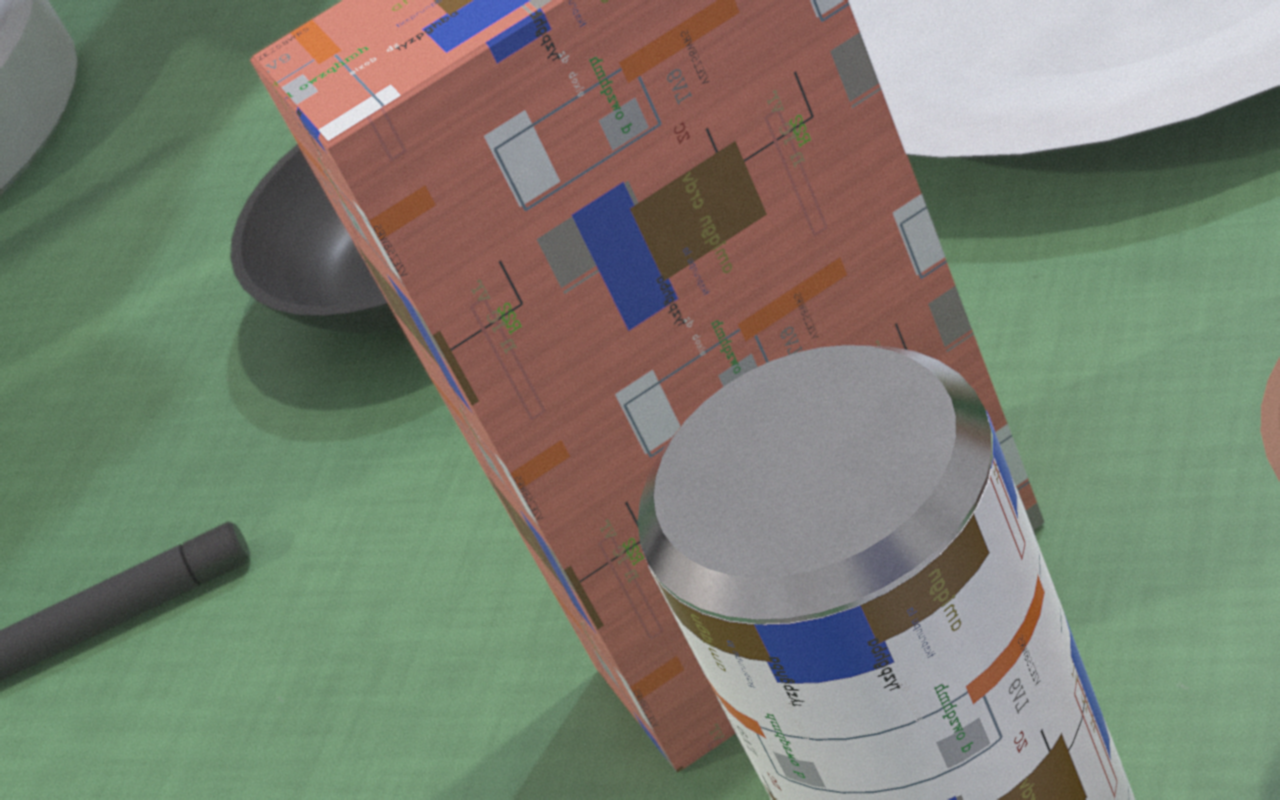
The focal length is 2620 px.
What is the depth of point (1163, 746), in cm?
48.3
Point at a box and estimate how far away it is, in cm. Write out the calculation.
Pixel: (619, 253)
Opposite edges: (454, 418), (908, 160)
Size in the image = √((908 - 454)² + (418 - 160)²) = 522 px
Physical size ≈ 9.5 cm
Depth = focal length × physical size / size in the image = 2620 × 9.5 / 522 = 47.7 cm
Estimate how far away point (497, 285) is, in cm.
44.3
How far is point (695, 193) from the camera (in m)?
0.453
